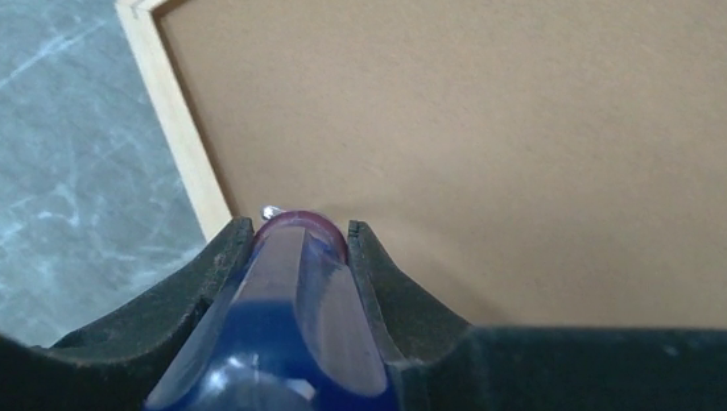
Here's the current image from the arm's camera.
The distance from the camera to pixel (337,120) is 239 millimeters.
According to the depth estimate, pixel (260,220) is 245 millimeters from the camera.
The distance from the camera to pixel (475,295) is 225 millimeters.
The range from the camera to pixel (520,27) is 225 millimeters.
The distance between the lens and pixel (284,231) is 132 millimeters.
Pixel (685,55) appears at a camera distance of 213 millimeters.
